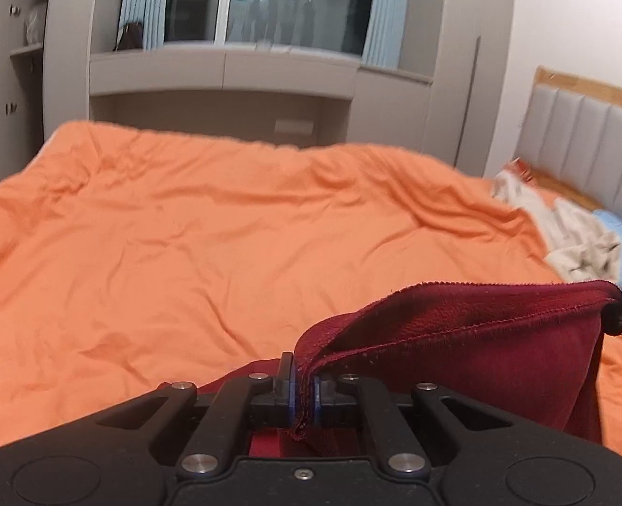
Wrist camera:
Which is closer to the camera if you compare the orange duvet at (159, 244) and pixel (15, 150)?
orange duvet at (159, 244)
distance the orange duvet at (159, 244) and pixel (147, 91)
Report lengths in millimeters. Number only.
1382
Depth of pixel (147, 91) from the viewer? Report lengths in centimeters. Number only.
161
